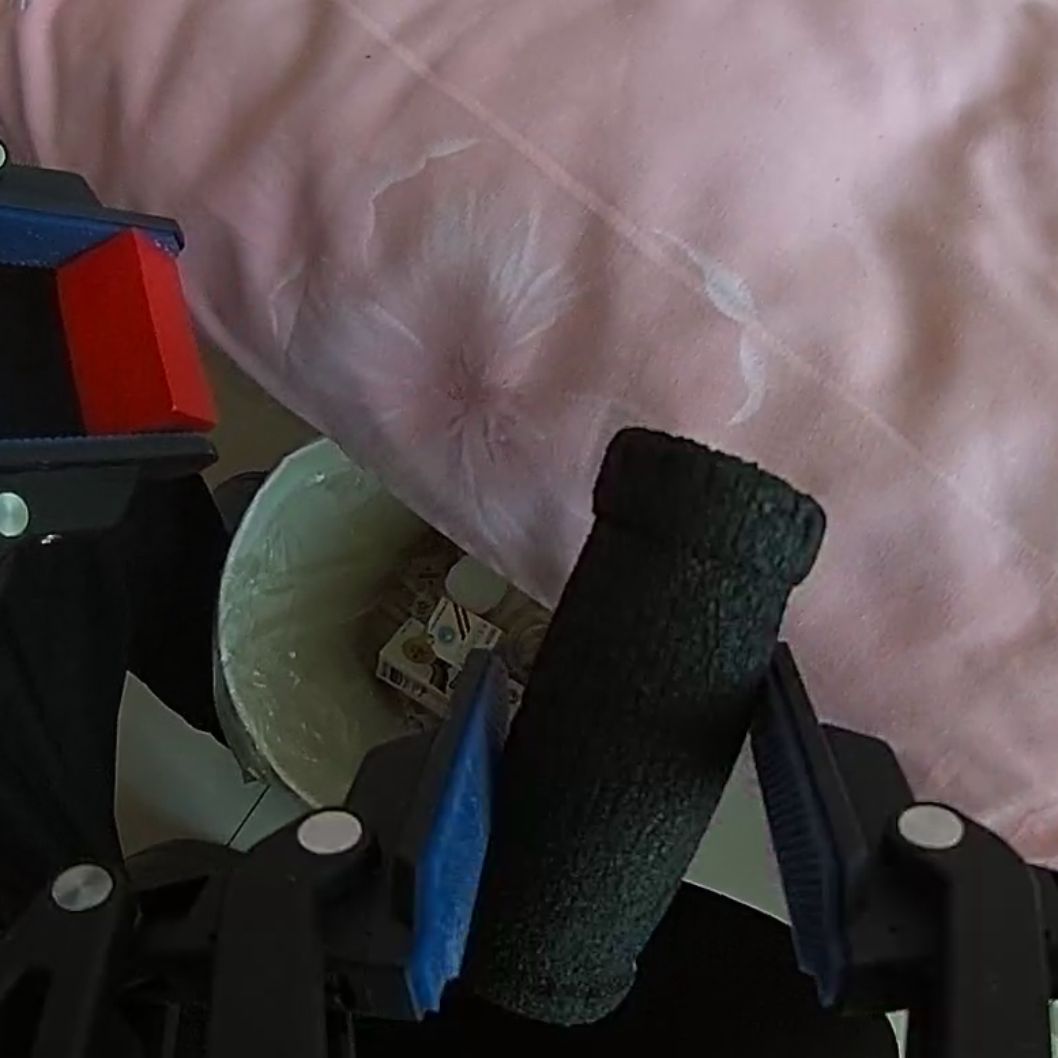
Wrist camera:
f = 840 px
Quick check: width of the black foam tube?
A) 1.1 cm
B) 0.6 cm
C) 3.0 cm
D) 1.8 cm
C

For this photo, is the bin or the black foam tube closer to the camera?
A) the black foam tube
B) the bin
A

